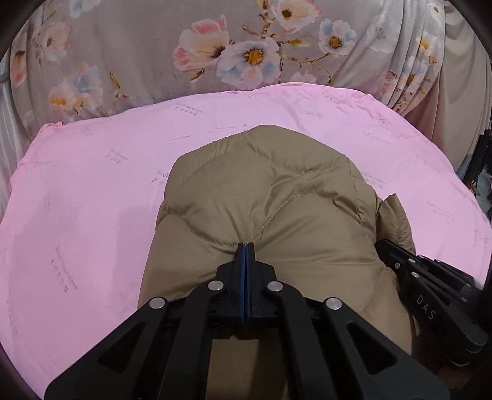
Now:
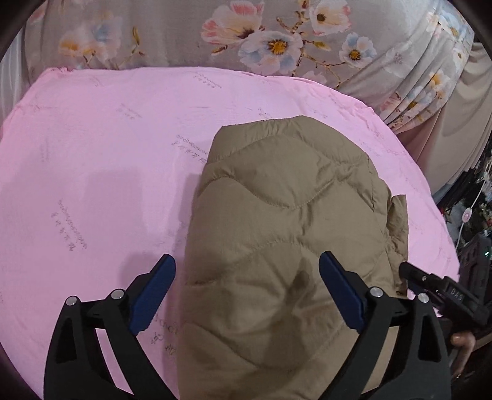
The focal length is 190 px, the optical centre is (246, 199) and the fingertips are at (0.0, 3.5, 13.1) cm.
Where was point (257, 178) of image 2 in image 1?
[196, 211]
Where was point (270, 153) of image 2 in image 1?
[213, 177]
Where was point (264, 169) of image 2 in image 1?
[204, 199]
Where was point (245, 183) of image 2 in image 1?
[186, 218]
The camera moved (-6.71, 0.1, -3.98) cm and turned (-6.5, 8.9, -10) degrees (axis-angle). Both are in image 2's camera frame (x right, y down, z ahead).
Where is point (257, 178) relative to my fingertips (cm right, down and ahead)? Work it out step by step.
Match in image 1: (196, 211)
Lens distortion: small
Without the rotation = (196, 211) rotated by (6.5, -8.9, 10) degrees = (163, 177)
Shift in x = 163 - 257 = -94 px
Pixels from centre = 163 - 246 = -83 px
Depth = (focal length · move right - pixels from centre · move ahead) / shift = (190 · (-6.71) - (-83) · (-3.98)) / (-94) = (-1274.9 - 330.34) / (-94) = -1605.24 / (-94) = 17.1 cm
Right of the camera = (x - centre x) · depth / focal length = (257 - 246) · 17.1 / 190 = 1.0 cm
Down from the camera = (y - centre y) · depth / focal length = (178 - 199) · 17.1 / 190 = -1.9 cm
Offset = (right, down, depth) - fingertips = (1.0, -1.9, 17.1) - (0.0, 3.5, 13.1) = (1.0, -5.4, 4.0) cm
If I closed now, would that point be between the fingertips? no
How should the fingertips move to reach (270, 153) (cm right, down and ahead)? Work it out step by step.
Match in image 1: (213, 177)
Lens distortion: small
Without the rotation = (213, 177) rotated by (6.5, -8.9, 10) degrees = (187, 145)
Shift in x = 187 - 270 = -83 px
Pixels from centre = 187 - 246 = -59 px
Depth = (focal length · move right - pixels from centre · move ahead) / shift = (190 · (-6.71) - (-59) · (-3.98)) / (-83) = (-1274.9 - 234.82) / (-83) = -1509.72 / (-83) = 18.2 cm
Right of the camera ≈ 2.4 cm
Down from the camera ≈ -4.5 cm
Offset = (right, down, depth) - fingertips = (2.4, -4.5, 18.2) - (0.0, 3.5, 13.1) = (2.4, -8.0, 5.1) cm
If I closed now, would that point be between the fingertips? no
